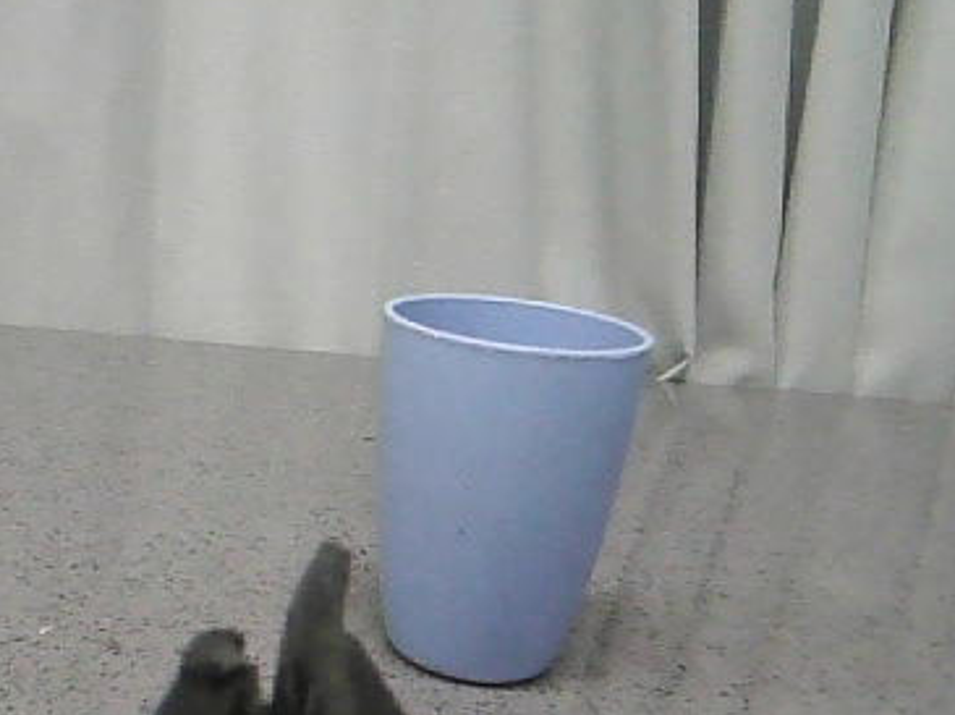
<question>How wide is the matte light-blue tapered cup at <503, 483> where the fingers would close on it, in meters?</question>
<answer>0.068</answer>
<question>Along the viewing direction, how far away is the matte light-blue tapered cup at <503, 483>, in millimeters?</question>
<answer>355</answer>
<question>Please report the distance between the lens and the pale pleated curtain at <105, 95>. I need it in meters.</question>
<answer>0.746</answer>
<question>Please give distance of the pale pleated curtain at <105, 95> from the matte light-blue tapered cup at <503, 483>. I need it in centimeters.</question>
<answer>47.4</answer>
